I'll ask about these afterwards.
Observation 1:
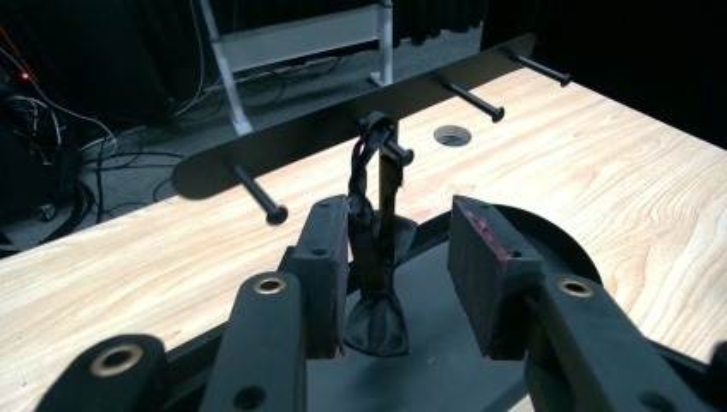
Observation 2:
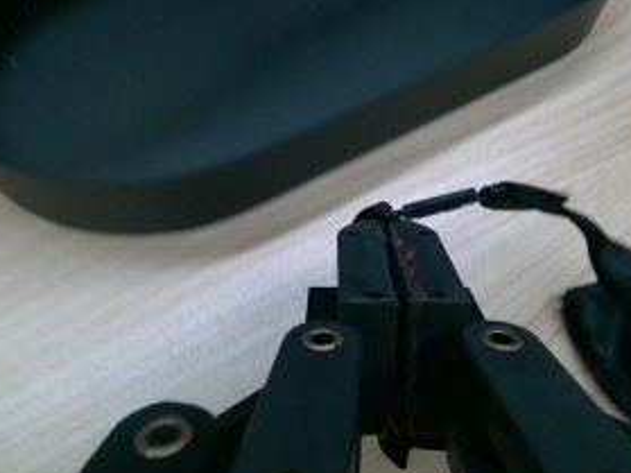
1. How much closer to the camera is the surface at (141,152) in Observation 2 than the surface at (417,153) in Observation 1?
11.3in
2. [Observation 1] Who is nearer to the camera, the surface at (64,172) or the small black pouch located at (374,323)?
The small black pouch located at (374,323)
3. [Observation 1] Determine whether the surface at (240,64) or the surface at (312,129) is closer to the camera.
The surface at (312,129)
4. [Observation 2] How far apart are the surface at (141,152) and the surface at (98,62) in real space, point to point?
Roughly 2.1in
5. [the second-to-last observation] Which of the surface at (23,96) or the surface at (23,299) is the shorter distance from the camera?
The surface at (23,299)
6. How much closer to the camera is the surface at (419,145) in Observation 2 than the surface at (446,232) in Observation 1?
7.2in
